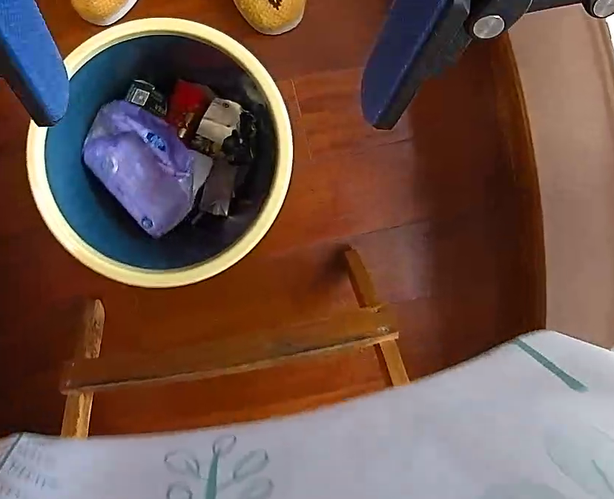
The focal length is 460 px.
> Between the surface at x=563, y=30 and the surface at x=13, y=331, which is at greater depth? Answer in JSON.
{"value": "surface at x=13, y=331"}
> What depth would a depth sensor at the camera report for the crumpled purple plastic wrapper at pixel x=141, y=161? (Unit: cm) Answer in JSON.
{"value_cm": 47.0}
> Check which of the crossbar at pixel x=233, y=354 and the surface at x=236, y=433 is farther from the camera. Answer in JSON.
{"value": "crossbar at pixel x=233, y=354"}
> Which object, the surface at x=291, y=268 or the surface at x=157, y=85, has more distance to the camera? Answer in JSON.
{"value": "surface at x=291, y=268"}
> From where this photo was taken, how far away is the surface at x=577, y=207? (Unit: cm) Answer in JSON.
{"value_cm": 53.1}
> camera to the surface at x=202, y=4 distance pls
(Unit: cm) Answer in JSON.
{"value_cm": 58.3}
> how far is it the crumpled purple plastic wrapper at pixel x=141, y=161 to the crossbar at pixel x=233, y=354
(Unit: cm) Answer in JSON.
{"value_cm": 24.9}
